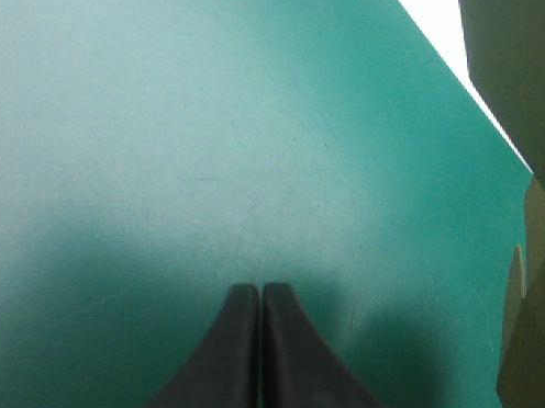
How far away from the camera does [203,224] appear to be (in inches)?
16.47

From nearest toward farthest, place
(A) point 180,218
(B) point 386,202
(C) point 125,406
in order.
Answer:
(C) point 125,406
(A) point 180,218
(B) point 386,202

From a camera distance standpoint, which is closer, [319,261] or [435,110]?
[319,261]

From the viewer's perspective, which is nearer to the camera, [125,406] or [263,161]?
[125,406]

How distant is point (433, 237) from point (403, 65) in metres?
0.245

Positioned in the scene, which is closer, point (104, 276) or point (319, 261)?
point (104, 276)

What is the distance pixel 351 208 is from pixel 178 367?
0.234 metres

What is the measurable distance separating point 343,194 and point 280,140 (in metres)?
0.080

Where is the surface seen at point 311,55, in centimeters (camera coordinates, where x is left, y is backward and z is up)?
(-4.3, -58.9, 16.3)

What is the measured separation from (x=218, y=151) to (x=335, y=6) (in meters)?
0.310

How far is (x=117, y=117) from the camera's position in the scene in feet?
1.362

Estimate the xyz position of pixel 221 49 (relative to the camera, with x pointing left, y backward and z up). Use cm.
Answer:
(4.9, -51.1, 14.7)

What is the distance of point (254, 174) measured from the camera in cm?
46.8

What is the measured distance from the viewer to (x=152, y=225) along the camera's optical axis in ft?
1.292

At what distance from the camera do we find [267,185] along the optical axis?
1.547 ft

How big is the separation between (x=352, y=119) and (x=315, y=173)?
10.3 cm

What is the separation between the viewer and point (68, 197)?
0.367m

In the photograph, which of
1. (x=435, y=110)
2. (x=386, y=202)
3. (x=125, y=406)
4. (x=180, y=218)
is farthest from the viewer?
(x=435, y=110)

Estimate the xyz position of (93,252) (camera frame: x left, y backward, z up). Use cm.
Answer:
(11.8, -36.1, -3.2)

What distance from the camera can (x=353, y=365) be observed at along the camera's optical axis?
0.442 m

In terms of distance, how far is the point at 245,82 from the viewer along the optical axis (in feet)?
1.676

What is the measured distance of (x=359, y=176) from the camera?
548 millimetres

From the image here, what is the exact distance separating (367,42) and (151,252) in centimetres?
41.9
